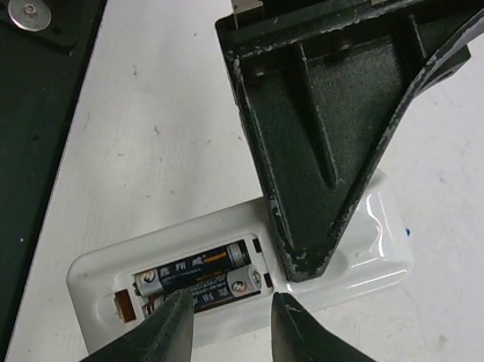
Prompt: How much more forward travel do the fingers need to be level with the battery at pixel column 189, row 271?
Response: Approx. 0.021m.

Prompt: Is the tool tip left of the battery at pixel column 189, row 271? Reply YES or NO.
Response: NO.

